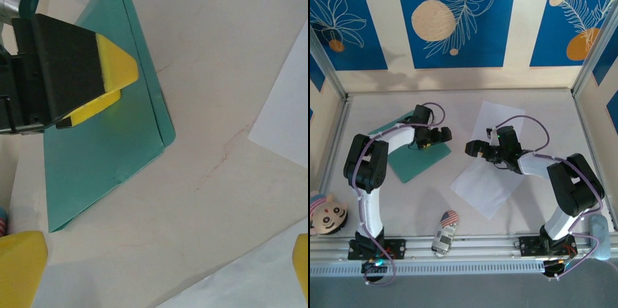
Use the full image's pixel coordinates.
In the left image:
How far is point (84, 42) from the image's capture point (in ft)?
0.499

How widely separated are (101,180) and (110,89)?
14.7cm

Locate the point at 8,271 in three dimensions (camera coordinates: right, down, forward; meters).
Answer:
(-0.043, 0.035, 0.076)

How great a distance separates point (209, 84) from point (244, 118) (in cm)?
4.2

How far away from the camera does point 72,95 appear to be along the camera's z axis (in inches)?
5.95

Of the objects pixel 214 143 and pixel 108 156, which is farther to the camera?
pixel 108 156

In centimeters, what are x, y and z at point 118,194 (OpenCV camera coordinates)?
(-3.6, 4.1, 25.6)

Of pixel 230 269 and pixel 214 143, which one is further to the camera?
pixel 214 143

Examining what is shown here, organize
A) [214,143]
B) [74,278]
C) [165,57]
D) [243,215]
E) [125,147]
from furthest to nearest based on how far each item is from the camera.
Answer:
[74,278] → [125,147] → [165,57] → [214,143] → [243,215]

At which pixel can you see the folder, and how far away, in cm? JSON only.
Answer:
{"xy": [109, 141], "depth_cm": 28.3}

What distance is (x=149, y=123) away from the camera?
0.232 metres

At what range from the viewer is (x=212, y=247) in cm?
16.3

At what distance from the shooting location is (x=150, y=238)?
0.688ft

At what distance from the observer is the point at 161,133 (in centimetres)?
21.8

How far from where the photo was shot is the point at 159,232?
203 millimetres

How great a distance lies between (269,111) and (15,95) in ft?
0.486

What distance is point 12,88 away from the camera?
147 millimetres

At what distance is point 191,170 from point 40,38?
0.127 metres
